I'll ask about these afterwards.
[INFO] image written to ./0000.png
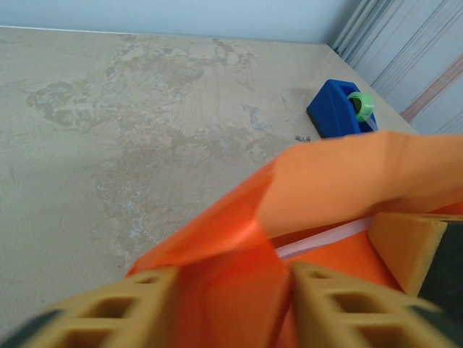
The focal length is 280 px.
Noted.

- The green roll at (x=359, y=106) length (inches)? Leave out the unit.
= 1.7
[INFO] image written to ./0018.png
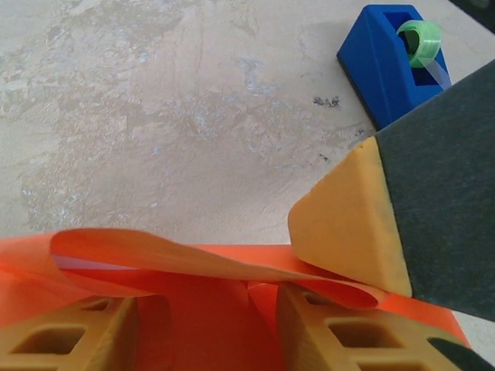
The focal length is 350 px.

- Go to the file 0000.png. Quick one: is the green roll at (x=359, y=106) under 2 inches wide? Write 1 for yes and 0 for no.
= 1
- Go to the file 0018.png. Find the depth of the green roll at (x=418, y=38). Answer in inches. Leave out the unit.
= 12.8
